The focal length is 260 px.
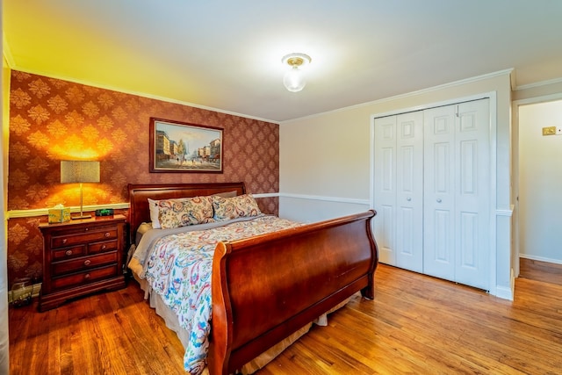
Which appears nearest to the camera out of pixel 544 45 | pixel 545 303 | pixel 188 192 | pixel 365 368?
pixel 365 368

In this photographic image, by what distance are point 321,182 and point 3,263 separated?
3.76 m

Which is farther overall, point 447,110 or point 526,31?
point 447,110

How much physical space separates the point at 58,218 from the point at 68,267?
0.48 meters

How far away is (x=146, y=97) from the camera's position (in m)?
3.33

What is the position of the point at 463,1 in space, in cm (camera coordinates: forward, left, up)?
(161, -113, 116)

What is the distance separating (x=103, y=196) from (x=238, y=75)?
2.11 meters

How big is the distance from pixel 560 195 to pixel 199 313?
16.2ft

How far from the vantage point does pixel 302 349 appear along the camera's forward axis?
190 cm

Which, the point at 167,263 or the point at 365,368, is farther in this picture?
the point at 167,263

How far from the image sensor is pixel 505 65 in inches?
97.7

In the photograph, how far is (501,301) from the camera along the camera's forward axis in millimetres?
2574

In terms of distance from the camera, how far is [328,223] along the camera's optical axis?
6.98 feet

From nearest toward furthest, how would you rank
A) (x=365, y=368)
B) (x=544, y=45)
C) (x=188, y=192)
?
(x=365, y=368)
(x=544, y=45)
(x=188, y=192)

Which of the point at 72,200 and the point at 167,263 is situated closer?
the point at 167,263

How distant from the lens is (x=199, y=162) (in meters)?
3.84

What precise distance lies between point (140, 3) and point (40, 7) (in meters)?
0.67

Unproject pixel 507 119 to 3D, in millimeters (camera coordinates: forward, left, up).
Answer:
(2617, -2289, 685)

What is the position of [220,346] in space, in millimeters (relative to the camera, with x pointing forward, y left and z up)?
(1458, 339, -896)

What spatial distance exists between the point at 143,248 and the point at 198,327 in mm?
1499

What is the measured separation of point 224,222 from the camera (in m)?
3.23

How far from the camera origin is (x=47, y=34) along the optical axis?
6.47 feet

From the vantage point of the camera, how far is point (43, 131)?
2.67 m
